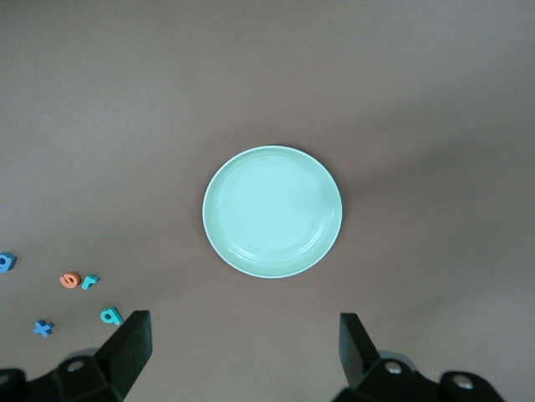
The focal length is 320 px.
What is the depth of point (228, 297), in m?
0.529
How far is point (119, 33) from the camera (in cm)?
41.3
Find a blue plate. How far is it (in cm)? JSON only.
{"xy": [272, 207], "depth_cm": 47.9}
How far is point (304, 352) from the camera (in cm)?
56.1
